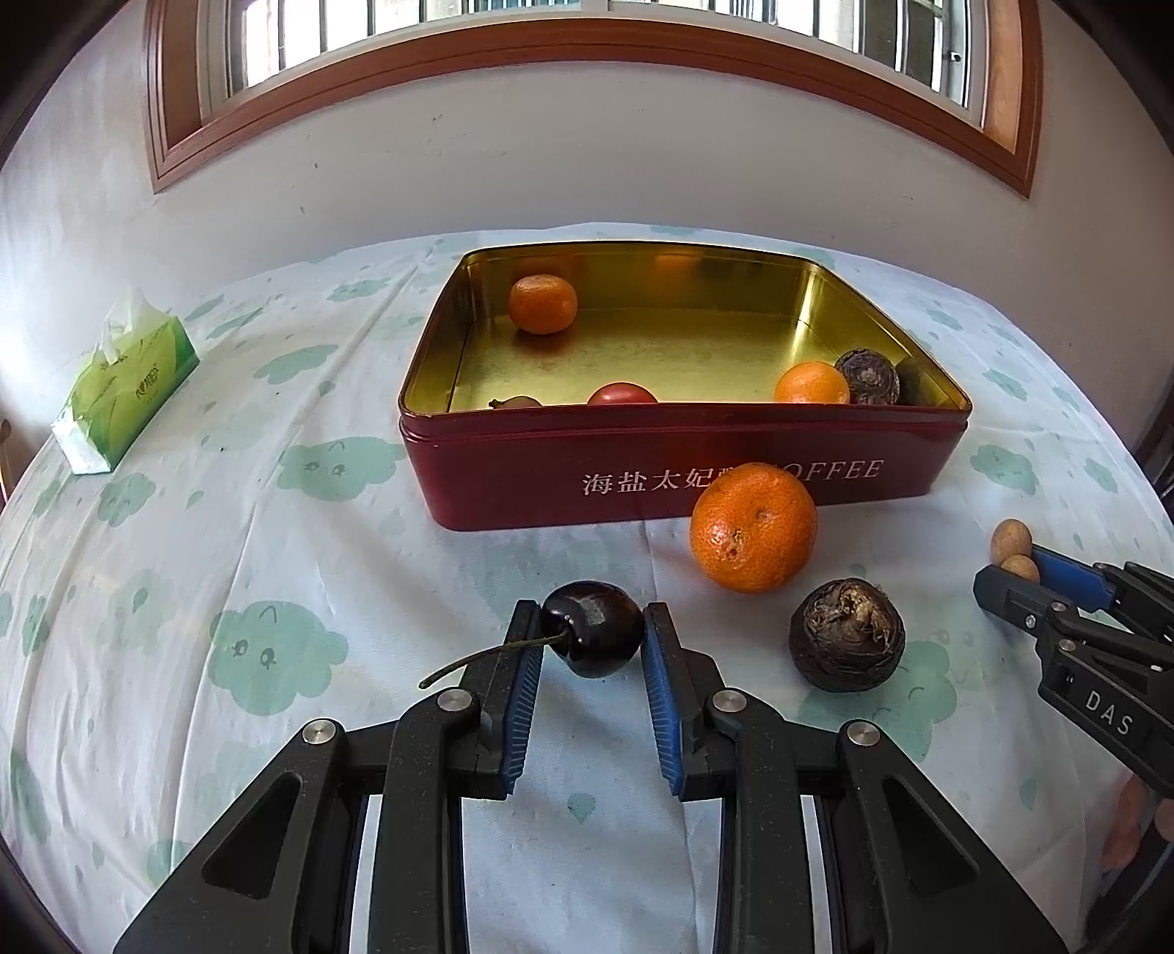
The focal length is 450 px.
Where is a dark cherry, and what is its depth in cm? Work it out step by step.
Position in the image: (595, 628)
Opposite edges: (560, 588), (626, 661)
Size in the image = √((626 - 560)² + (661 - 588)²) = 98 px
Real size ≈ 2.5 cm
Depth = focal length × real size / size in the image = 450 × 2.5 / 98 = 11.5 cm
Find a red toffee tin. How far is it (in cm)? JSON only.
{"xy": [661, 470], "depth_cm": 14.7}
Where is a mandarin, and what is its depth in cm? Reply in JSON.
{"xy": [754, 527], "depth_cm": 12.6}
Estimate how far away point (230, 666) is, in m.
0.116
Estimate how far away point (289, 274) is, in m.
0.395
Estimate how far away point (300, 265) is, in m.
0.406
